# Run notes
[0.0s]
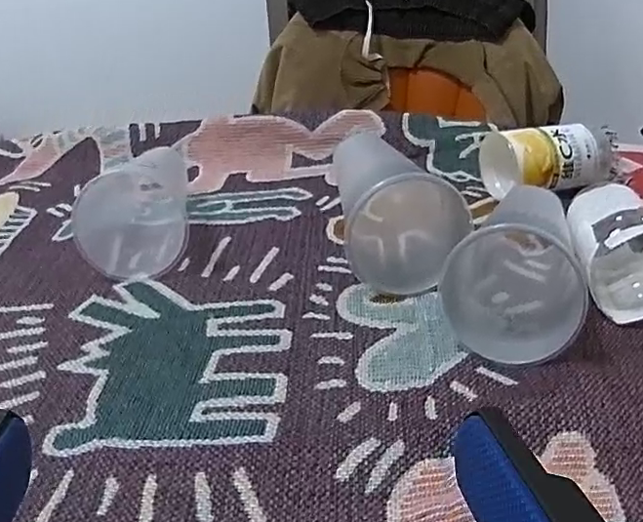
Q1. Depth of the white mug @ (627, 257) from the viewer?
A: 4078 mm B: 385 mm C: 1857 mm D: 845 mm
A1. B

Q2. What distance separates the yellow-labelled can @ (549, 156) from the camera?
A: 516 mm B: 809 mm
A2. A

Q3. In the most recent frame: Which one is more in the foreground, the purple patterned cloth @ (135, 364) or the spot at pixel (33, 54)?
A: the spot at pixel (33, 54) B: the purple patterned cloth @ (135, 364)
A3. B

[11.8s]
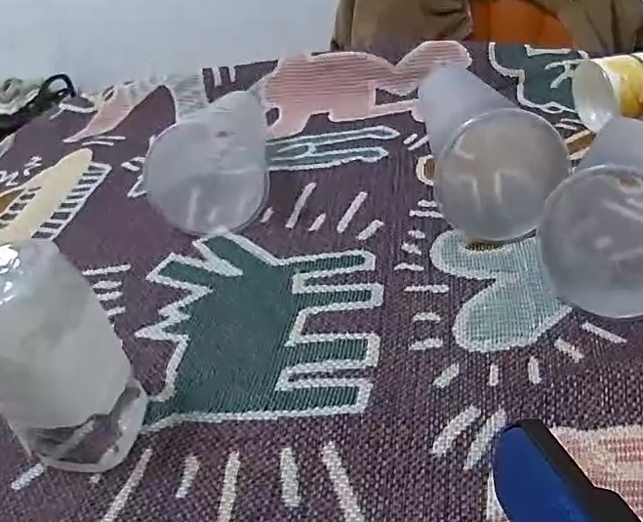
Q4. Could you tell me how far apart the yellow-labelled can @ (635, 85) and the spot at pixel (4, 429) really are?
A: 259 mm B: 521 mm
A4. B

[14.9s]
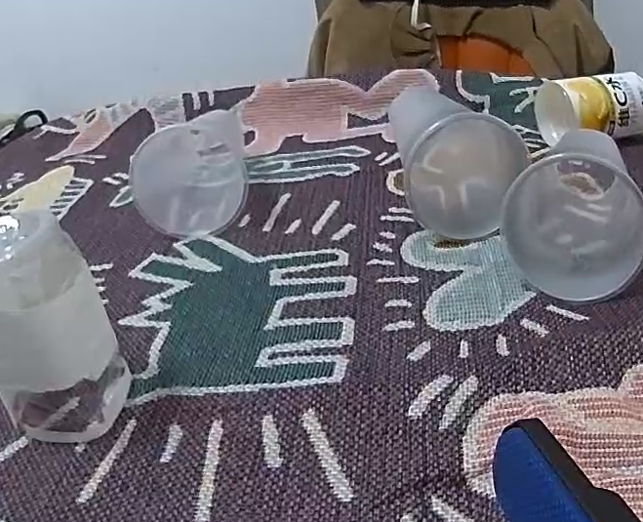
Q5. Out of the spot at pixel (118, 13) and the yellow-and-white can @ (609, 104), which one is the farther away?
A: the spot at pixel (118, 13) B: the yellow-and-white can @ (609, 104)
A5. A

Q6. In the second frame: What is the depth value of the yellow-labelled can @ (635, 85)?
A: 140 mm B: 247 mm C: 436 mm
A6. C

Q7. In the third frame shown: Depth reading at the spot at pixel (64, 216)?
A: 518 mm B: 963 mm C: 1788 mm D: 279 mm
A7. A

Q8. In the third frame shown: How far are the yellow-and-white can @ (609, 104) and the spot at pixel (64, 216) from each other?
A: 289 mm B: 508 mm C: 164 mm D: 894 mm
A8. B

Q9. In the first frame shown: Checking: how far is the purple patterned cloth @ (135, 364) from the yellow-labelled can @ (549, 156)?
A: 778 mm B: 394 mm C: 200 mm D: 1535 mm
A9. B

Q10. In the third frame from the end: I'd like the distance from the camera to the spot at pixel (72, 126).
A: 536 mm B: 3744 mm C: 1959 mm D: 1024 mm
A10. C

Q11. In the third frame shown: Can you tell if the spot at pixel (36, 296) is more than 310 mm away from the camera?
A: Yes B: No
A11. B

